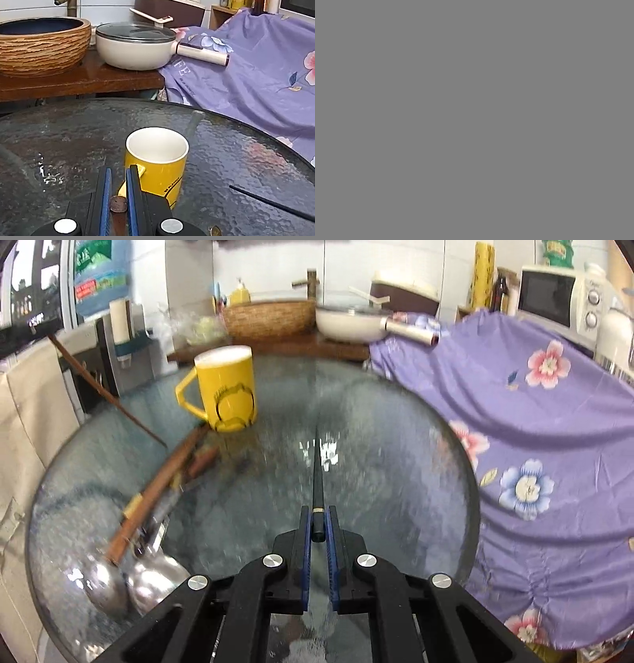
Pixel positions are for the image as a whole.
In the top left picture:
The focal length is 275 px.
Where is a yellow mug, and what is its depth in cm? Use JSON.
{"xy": [156, 159], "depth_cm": 33.0}
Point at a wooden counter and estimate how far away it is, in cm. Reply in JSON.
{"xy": [40, 84], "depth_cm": 78.7}
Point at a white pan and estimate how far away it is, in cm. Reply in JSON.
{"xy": [138, 48], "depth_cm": 83.3}
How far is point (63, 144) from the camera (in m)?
0.525
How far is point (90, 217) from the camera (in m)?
0.077
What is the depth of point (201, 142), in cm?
54.8
